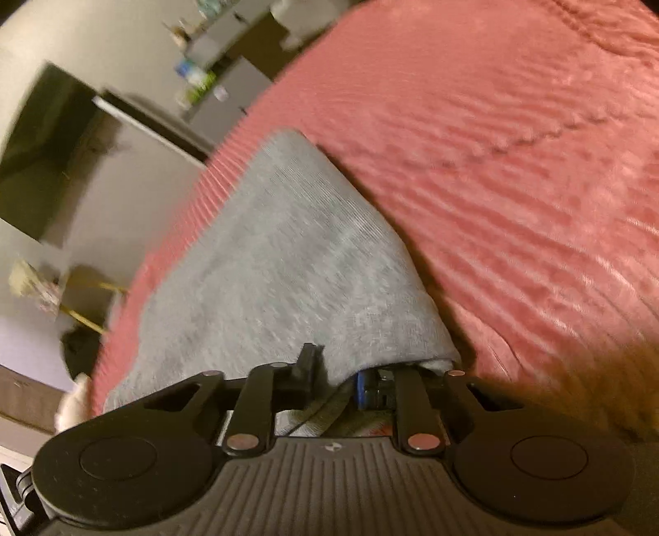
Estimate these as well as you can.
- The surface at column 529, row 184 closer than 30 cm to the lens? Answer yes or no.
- yes
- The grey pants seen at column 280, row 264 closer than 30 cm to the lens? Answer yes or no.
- yes
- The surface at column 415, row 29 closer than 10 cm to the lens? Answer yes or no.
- no
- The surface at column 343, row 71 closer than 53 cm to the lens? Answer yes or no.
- yes
